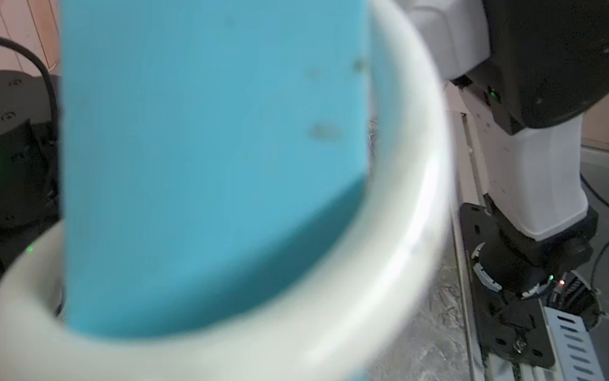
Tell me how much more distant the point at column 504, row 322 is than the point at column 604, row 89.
26.3 cm
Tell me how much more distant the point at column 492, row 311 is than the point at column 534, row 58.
30.3 cm
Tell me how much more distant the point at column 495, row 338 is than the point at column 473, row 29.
29.3 cm
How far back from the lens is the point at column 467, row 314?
52.4 cm
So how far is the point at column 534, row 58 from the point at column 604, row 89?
5.7 cm
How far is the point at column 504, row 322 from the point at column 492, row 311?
1.4 cm
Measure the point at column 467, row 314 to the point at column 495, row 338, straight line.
3.3 cm
